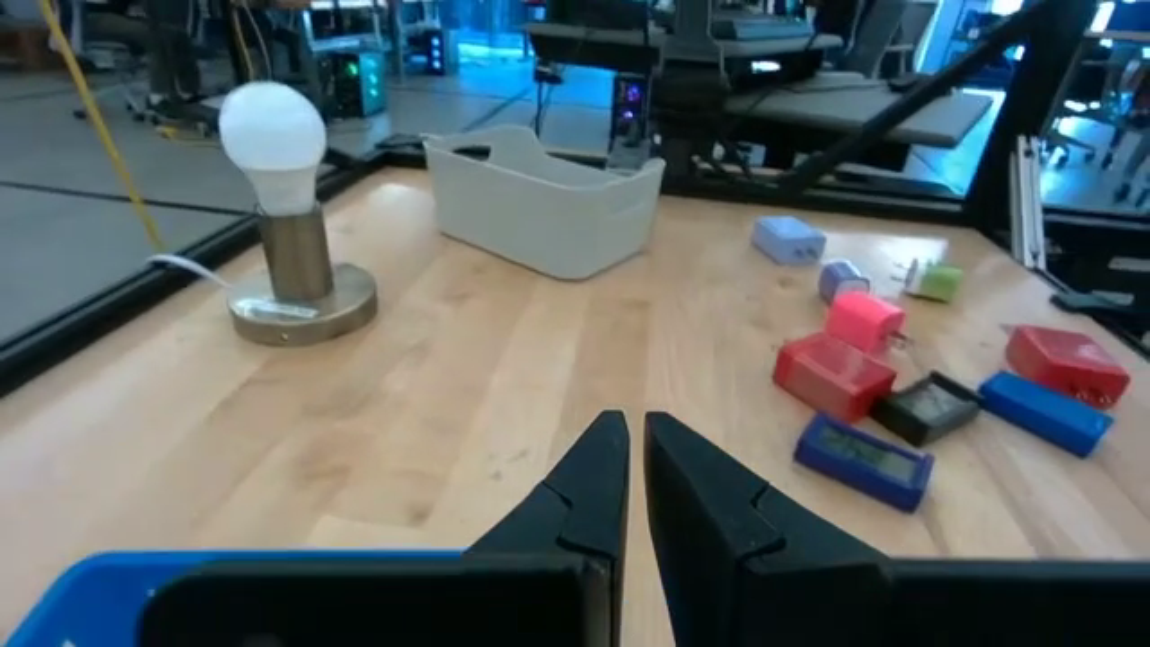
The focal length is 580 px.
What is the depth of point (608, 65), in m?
1.076
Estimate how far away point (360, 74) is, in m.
4.079
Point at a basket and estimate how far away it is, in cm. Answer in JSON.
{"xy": [557, 214], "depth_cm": 46.6}
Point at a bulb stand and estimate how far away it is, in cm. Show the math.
Location: (306, 302)
Edges: (289, 217), (309, 343)
Span in pixels = sqrt((309 - 289)**2 + (343 - 217)**2) = 128 px
True span ~ 8.3 cm
Depth = focal length * true span / span in pixels = 580 * 8.3 / 128 = 37.6 cm
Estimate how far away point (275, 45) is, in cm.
369.3
